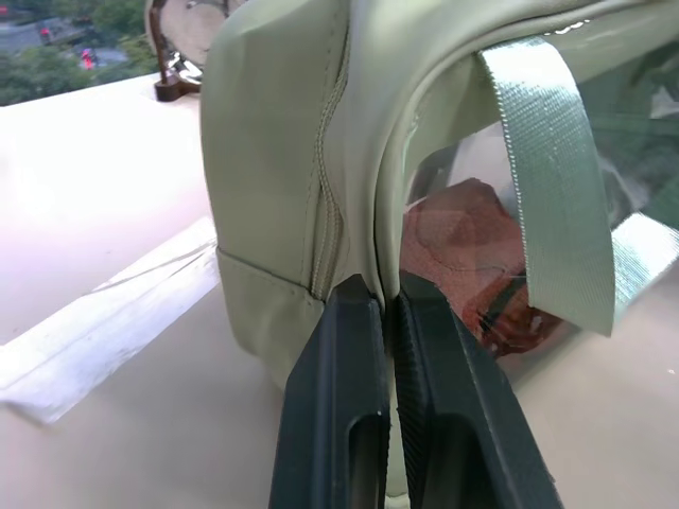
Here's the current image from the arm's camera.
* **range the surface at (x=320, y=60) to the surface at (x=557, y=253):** 7 centimeters
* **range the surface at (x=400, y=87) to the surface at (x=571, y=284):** 6 centimeters
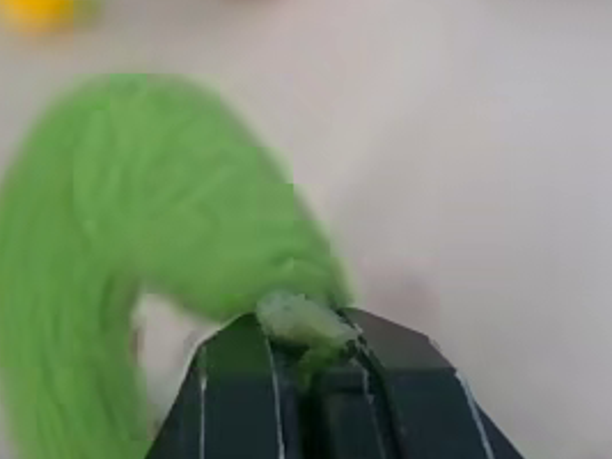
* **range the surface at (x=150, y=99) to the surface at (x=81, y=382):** 4 centimeters
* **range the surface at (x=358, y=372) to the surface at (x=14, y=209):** 5 centimeters
